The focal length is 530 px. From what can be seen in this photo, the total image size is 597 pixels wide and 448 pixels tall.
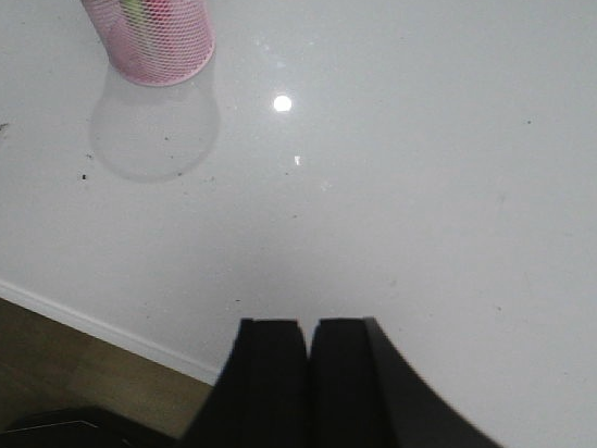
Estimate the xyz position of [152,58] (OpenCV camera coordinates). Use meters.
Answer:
(-0.100, -0.114, 0.369)

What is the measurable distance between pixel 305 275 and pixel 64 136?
0.200 metres

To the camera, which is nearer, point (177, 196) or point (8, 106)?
point (177, 196)

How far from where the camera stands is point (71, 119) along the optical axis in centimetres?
39.1

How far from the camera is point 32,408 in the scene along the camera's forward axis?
1.065 metres

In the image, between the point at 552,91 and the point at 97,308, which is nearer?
the point at 97,308

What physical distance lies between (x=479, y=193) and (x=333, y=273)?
118 millimetres

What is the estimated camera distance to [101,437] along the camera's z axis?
974 mm

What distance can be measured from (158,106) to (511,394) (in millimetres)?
307

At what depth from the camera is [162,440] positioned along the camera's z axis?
1.031 metres

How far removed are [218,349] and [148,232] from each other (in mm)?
92

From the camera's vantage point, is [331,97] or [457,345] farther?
[331,97]

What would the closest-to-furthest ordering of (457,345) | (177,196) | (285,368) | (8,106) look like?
(285,368)
(457,345)
(177,196)
(8,106)

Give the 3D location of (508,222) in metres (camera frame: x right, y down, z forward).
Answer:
(0.142, -0.001, 0.365)

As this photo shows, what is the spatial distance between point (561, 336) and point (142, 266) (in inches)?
10.66

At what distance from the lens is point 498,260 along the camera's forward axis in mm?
356

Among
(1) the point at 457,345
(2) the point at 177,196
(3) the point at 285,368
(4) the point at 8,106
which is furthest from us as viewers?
(4) the point at 8,106

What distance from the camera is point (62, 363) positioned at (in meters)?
1.092

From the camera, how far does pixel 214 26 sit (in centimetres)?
41.9

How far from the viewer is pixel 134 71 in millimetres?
386

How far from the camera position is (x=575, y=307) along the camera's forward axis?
34.6cm

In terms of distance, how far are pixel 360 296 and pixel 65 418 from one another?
0.878 meters

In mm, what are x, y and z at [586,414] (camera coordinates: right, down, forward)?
(172, 114, 324)
